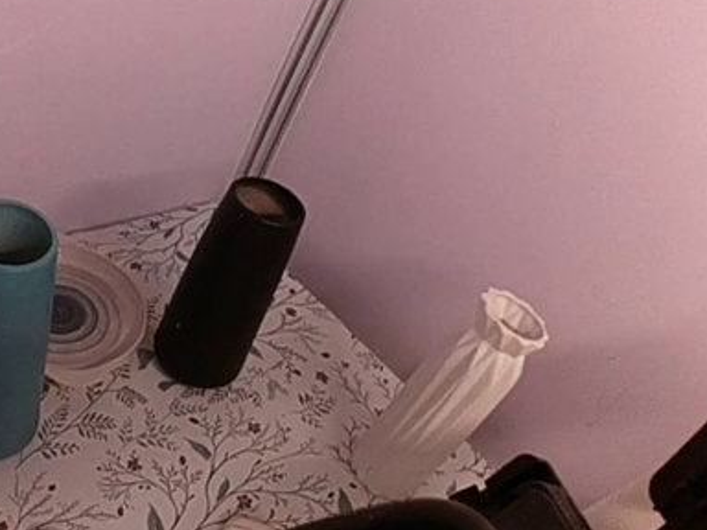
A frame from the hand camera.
- From the camera's view, a person staring at the black vase at (229, 284) hears 'look at the white ribbed vase at (450, 389)'. Which way do they turn, left or right?
- Right.
- With pixel x growing to the right, is the x of the white ribbed vase at (450, 389) minus the x of the black vase at (229, 284) positive or negative?
- Positive.
